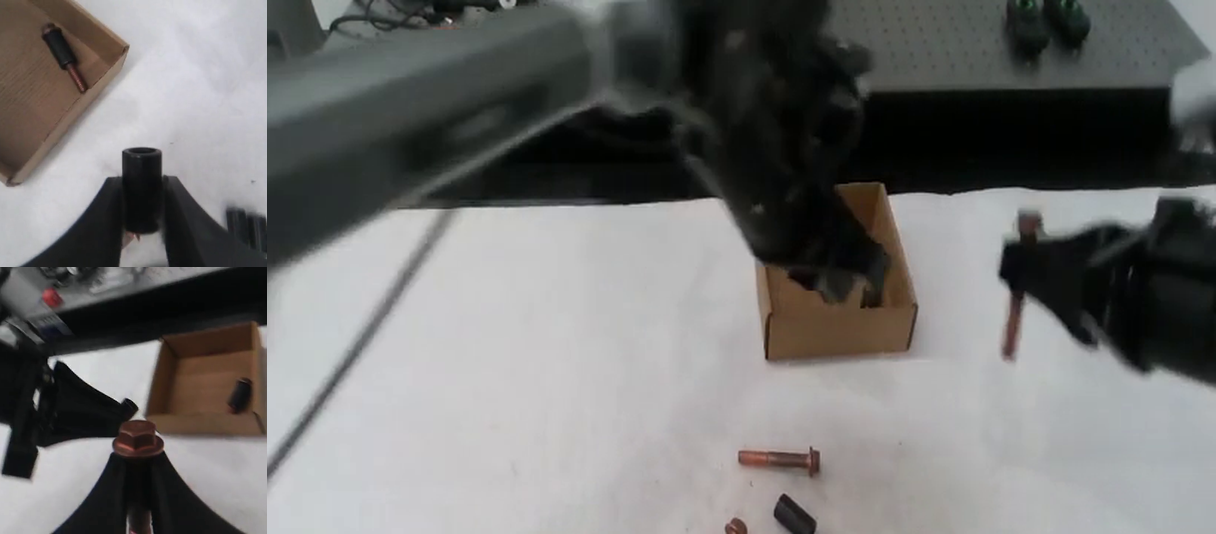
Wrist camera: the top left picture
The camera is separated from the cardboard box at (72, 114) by 22 cm.
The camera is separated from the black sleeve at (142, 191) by 11 cm.
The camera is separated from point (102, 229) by 8 cm.
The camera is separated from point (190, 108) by 27 cm.
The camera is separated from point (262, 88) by 29 cm.
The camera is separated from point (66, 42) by 25 cm.
